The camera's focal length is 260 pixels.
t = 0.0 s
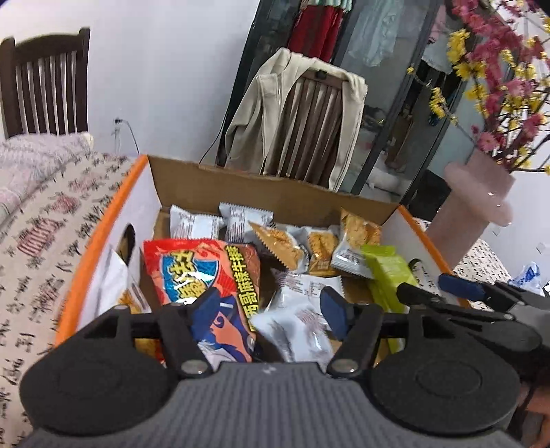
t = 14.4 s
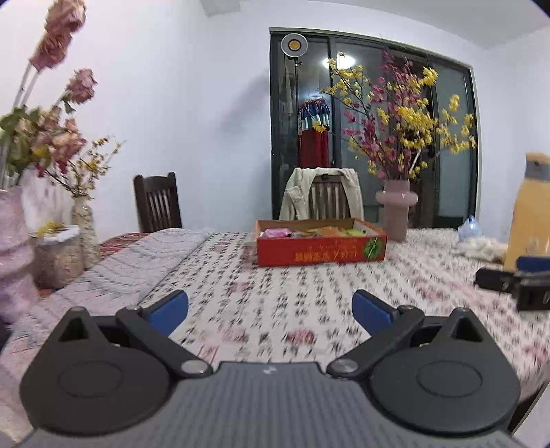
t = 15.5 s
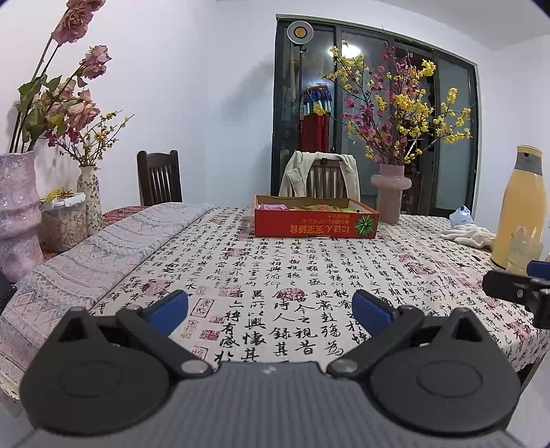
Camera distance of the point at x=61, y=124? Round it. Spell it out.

thirty-three centimetres

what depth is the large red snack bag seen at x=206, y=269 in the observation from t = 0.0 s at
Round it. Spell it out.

twenty centimetres

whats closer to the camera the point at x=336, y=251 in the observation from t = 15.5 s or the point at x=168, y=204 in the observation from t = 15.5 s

the point at x=336, y=251 in the observation from t = 15.5 s

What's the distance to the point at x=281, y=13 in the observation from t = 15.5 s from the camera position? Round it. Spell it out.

one hundred eighty centimetres

